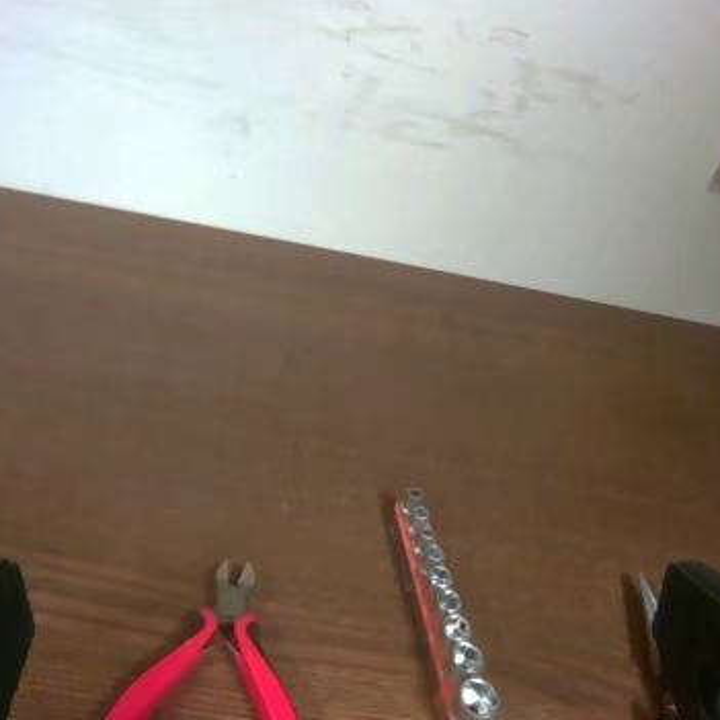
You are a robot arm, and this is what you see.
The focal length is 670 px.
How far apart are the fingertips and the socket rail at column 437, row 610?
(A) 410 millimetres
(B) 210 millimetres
(B)
